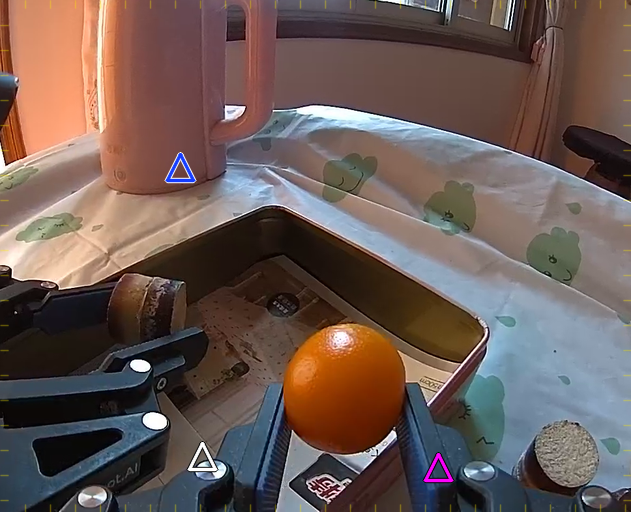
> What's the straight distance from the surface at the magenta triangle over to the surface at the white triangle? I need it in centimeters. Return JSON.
{"value_cm": 11.7}
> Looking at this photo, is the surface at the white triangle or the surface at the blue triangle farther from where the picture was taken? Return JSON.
{"value": "surface at the blue triangle"}
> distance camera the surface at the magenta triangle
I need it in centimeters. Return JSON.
{"value_cm": 7.3}
